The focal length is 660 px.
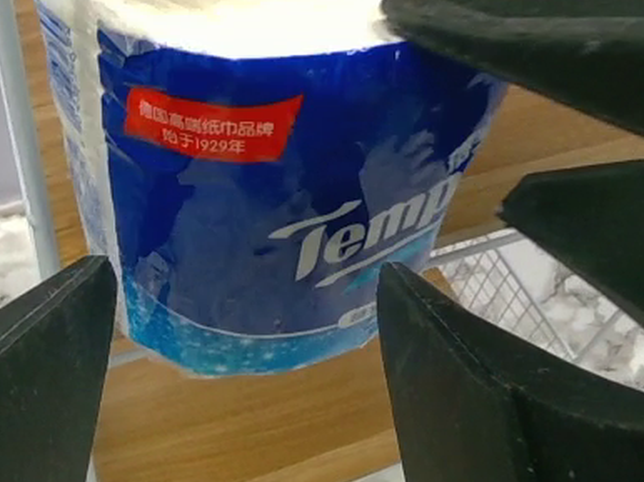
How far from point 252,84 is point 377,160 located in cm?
3.3

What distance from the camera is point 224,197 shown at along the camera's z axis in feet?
0.41

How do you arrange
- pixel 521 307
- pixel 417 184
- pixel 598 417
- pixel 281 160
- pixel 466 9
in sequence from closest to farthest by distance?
pixel 598 417 < pixel 466 9 < pixel 281 160 < pixel 417 184 < pixel 521 307

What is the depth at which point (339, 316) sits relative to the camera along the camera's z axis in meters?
0.17

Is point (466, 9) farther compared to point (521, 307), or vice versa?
point (521, 307)

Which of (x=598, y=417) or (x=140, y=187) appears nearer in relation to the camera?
(x=598, y=417)

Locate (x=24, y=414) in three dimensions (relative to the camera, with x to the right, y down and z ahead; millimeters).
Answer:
(-39, 23, 85)

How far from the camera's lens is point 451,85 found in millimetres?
123

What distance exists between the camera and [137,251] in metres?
0.15

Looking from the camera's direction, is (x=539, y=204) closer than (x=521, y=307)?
Yes

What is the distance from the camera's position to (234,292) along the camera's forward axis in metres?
0.15

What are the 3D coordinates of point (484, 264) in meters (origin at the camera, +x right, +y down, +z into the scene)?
(0.137, 0.019, 0.571)

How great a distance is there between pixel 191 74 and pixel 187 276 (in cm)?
5.6

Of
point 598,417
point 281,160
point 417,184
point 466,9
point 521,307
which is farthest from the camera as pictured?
point 521,307

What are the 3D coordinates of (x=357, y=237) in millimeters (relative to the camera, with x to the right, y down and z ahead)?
(8, -1, 145)

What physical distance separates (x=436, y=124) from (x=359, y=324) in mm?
67

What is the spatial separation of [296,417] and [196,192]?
33.7 centimetres

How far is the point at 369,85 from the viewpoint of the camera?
113 millimetres

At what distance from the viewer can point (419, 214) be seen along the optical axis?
152 mm

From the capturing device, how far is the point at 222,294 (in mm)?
151

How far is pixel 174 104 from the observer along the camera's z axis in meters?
0.11

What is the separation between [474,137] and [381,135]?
0.03 m

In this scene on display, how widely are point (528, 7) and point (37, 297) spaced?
9.0cm
